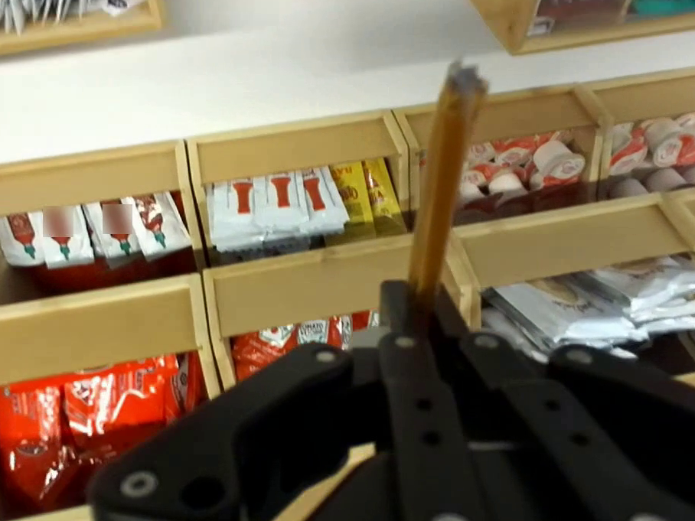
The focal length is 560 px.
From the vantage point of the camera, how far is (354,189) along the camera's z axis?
0.43m

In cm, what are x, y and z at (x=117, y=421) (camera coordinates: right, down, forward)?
(-14.4, 10.1, 34.2)

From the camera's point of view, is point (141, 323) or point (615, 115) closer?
point (141, 323)

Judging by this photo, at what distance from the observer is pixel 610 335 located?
0.35 meters

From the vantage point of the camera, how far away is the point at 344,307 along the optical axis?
0.35m

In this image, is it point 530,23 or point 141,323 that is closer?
point 530,23

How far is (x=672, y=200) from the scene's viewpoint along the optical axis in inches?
16.23

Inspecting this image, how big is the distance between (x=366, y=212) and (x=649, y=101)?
256mm

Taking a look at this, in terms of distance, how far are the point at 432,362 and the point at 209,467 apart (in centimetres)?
5.5

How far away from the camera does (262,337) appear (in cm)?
36.5

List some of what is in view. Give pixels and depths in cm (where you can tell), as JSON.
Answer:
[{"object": "sticks", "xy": [443, 181]}, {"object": "counter", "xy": [66, 115], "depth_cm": 38.4}]

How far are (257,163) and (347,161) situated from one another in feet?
0.22

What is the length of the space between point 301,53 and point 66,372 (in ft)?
0.85

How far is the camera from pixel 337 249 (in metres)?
0.37

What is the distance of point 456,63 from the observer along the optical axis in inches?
17.02

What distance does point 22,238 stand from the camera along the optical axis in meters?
0.42

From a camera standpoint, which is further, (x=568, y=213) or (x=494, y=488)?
(x=568, y=213)

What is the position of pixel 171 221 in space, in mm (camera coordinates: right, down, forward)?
(-132, -29, 415)
